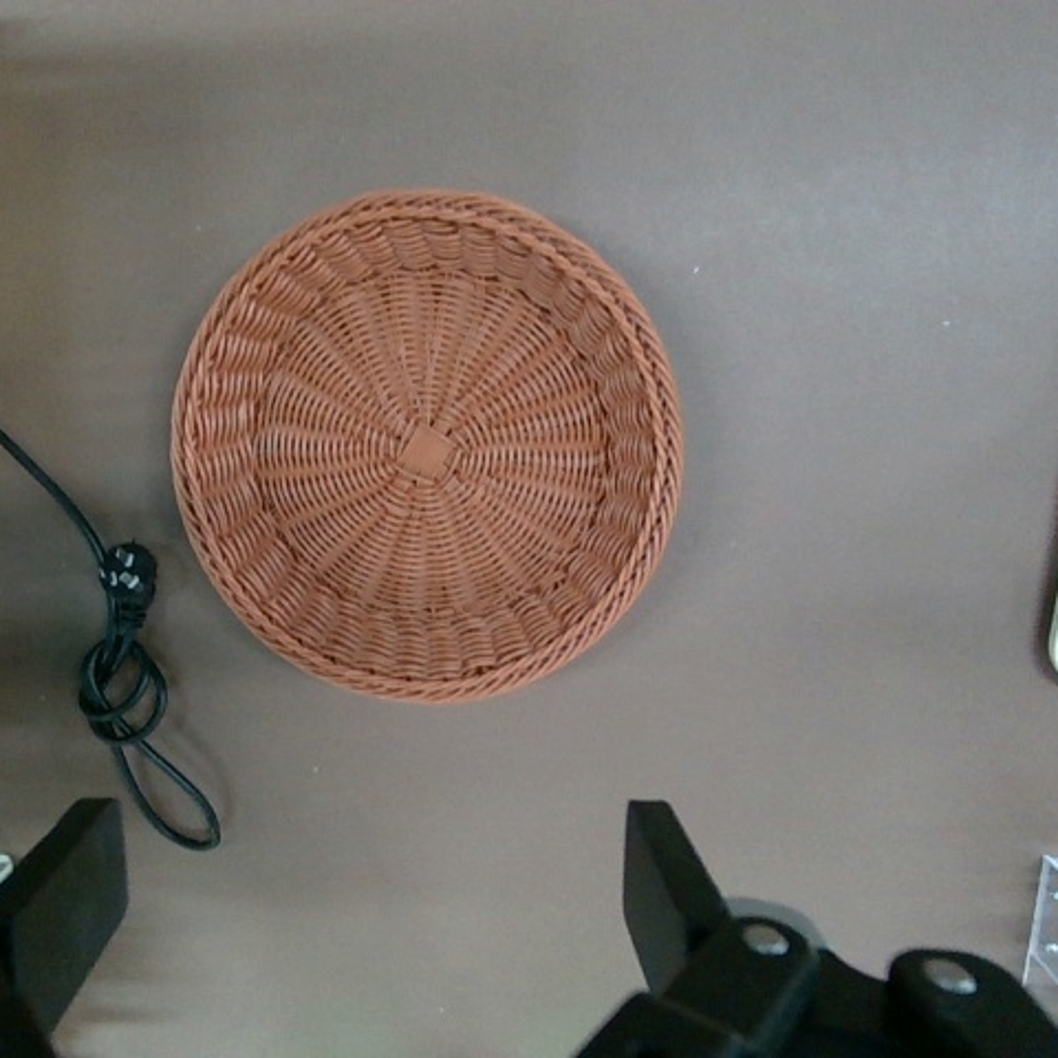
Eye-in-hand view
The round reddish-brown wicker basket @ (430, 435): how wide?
Probably around 290 mm.
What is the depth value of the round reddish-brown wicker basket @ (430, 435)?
520 mm or so.
